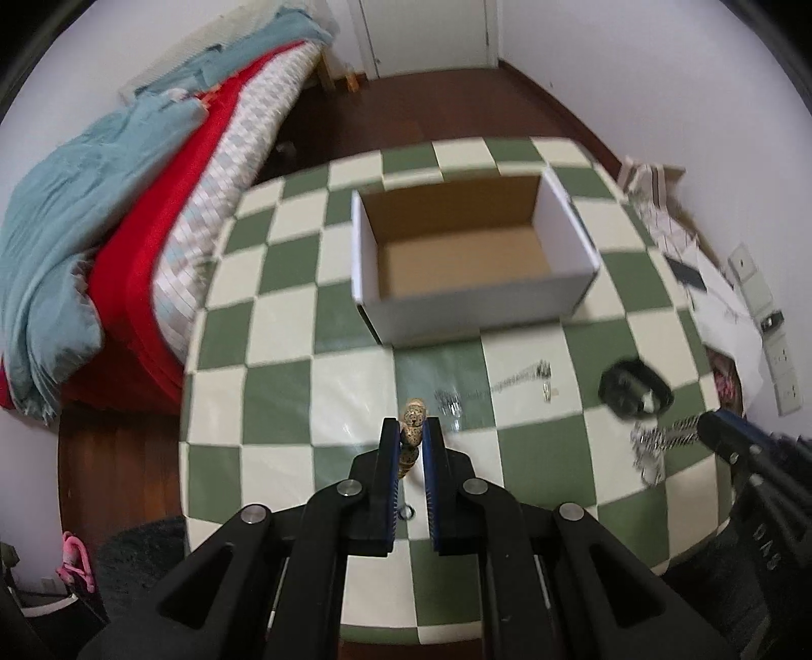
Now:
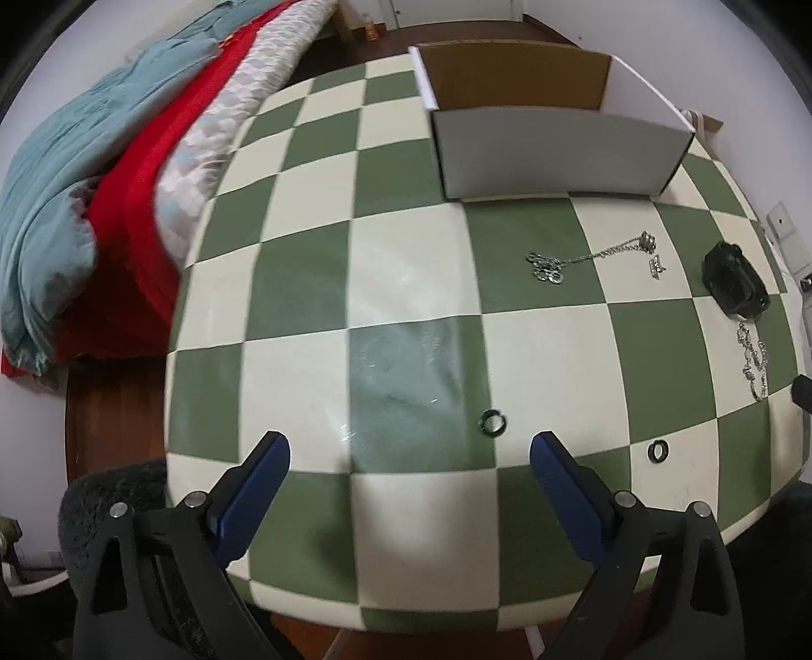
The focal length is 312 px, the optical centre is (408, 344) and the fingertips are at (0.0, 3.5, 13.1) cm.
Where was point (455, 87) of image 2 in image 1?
[396, 224]
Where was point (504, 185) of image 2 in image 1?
[423, 333]
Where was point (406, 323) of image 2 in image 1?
[350, 444]
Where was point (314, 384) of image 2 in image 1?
[292, 484]
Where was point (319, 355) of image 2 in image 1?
[294, 463]
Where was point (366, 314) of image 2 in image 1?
[323, 434]
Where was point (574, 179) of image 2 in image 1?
[483, 322]
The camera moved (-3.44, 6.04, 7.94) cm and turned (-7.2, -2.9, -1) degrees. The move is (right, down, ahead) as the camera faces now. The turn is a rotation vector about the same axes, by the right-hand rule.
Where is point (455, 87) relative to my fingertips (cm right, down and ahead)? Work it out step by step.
In image 1: (396, 224)
Lens distortion: too large to triangulate
Depth by eye ≈ 19.4 cm
Right of the camera ≈ 4.0 cm
Down from the camera ≈ -21.7 cm
Offset = (right, down, depth) − fingertips = (4.0, -21.7, 19.4) − (0.0, 3.5, 13.1) = (4.0, -25.2, 6.3) cm
If I closed now, would that point be between the fingertips? no
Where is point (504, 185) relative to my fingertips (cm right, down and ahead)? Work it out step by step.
In image 1: (423, 333)
Lens distortion: too large to triangulate
Depth by eye ≈ 17.3 cm
Right of the camera ≈ 6.1 cm
Down from the camera ≈ -10.2 cm
Offset = (right, down, depth) − fingertips = (6.1, -10.2, 17.3) − (0.0, 3.5, 13.1) = (6.1, -13.7, 4.2) cm
If I closed now, would that point be between the fingertips? no
